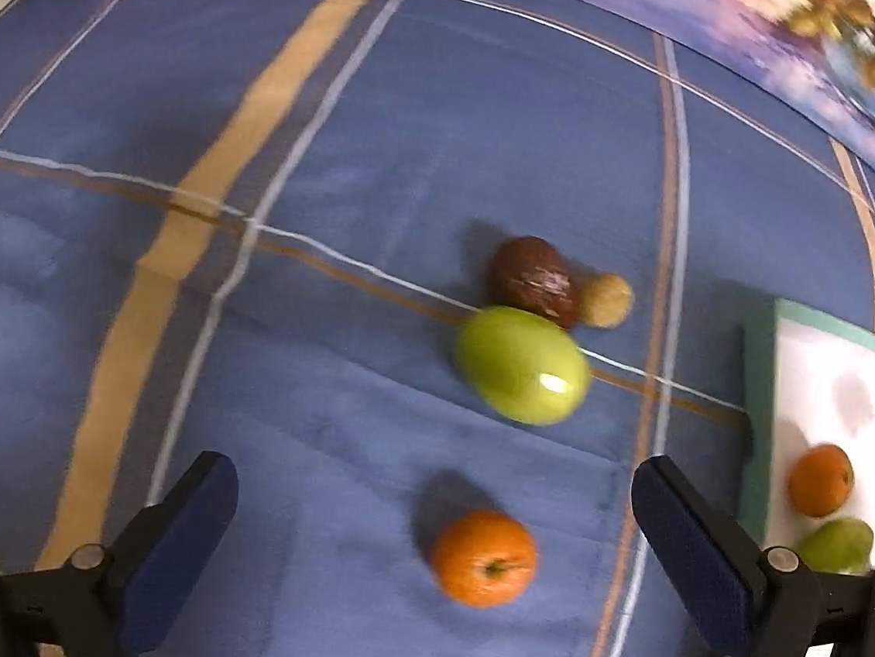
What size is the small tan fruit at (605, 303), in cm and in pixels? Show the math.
Physical size ~ 2.4 cm
Edges: (605, 273), (605, 328)
Size in pixels = 328 - 273 = 55 px
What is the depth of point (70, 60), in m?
0.232
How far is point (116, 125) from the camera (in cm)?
21.3
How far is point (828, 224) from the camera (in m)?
0.252
